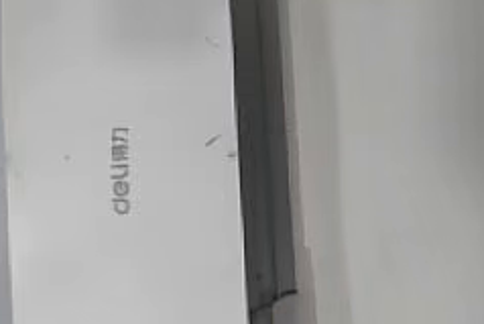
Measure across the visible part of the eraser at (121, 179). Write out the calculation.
Real span: about 6.2 cm
Opposite edges: (7, 185), (238, 174)
Span in pixels = sqrt((238 - 7)^2 + (185 - 174)^2) = 231 px
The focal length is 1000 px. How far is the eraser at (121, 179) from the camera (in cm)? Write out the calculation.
Distance from the camera = focal length * real span / span in pixels = 1000 * 6.2 / 231 = 26.8 cm
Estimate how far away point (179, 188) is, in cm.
26.4
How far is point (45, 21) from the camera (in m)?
0.277
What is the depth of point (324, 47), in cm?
30.0
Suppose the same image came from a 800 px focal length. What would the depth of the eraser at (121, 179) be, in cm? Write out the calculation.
Distance from the camera = focal length * real span / span in pixels = 800 * 6.2 / 231 = 21.5 cm
